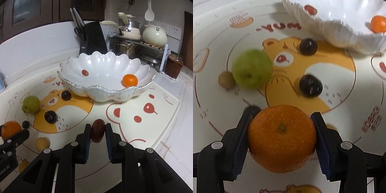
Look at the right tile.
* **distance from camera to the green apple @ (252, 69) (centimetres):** 16.9
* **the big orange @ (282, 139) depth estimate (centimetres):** 8.4
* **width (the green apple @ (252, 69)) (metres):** 0.046
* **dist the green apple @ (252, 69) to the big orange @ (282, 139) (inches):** 4.0
